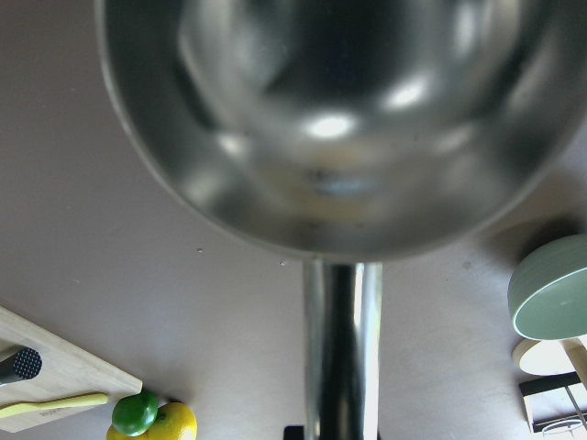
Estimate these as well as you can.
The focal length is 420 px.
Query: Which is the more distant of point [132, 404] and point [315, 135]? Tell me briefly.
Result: As for point [132, 404] and point [315, 135], the farther away is point [132, 404].
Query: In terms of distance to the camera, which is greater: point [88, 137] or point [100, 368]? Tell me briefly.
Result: Between point [100, 368] and point [88, 137], the one that lies farther from the camera is point [100, 368].
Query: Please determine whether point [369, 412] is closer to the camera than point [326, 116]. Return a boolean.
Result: true
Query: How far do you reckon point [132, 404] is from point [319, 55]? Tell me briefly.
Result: The real-world distance between point [132, 404] and point [319, 55] is approximately 0.537 m.
